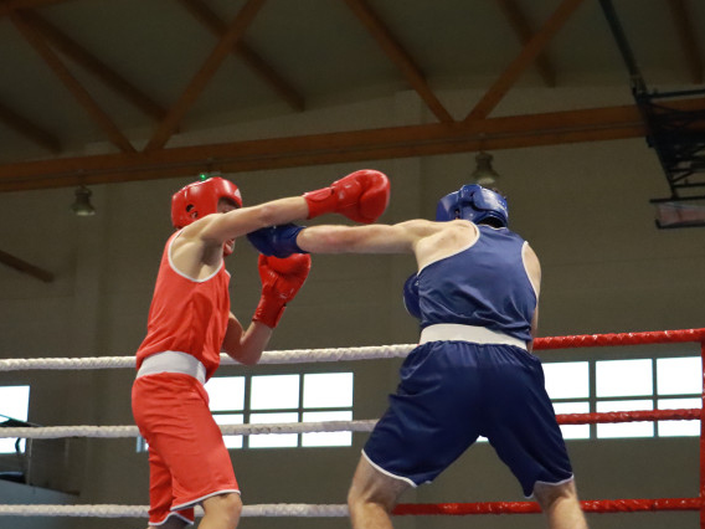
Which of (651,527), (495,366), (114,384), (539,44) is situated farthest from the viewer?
(114,384)

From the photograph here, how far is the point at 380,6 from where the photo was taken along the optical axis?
422 inches

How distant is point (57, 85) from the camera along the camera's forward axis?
11950 mm

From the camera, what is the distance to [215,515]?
277 centimetres

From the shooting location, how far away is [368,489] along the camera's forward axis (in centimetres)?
269

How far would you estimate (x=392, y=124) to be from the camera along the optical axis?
12298mm

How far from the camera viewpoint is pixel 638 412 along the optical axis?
10.1 ft

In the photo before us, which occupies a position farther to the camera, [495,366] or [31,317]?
[31,317]

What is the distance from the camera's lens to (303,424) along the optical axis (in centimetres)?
318

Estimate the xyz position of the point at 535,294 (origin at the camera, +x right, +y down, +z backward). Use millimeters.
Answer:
(430, 72, -2854)

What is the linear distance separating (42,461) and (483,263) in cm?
1112

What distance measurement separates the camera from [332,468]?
1212 centimetres

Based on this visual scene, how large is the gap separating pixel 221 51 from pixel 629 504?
6341 millimetres

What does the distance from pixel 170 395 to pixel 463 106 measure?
378 inches

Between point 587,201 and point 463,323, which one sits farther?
point 587,201

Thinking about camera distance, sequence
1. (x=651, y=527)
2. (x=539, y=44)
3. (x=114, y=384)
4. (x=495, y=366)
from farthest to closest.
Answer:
(x=114, y=384)
(x=651, y=527)
(x=539, y=44)
(x=495, y=366)

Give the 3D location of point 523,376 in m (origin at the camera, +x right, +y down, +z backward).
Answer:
(0.37, 0.25, -2.66)

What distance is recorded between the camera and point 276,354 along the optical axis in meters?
3.36

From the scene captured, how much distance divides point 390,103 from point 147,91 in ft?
7.98

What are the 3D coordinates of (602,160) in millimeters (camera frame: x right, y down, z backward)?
(2437, -1008, -11899)

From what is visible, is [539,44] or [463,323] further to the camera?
[539,44]

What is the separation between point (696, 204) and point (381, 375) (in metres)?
3.85

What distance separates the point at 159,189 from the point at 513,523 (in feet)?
17.2
